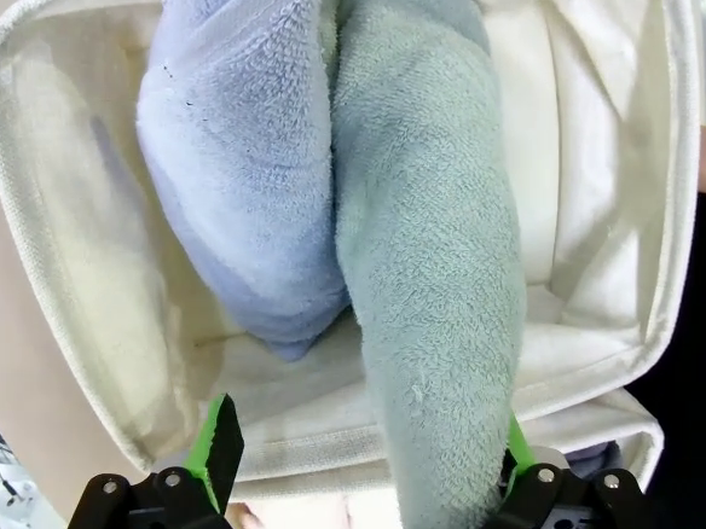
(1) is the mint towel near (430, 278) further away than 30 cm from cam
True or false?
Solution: False
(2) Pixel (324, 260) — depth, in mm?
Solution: Around 191 mm
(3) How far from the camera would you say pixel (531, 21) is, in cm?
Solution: Around 22.0 cm
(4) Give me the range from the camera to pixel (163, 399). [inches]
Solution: Around 7.7 in
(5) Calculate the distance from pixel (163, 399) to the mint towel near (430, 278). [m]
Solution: Around 0.151 m
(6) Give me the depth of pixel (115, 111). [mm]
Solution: Around 194 mm
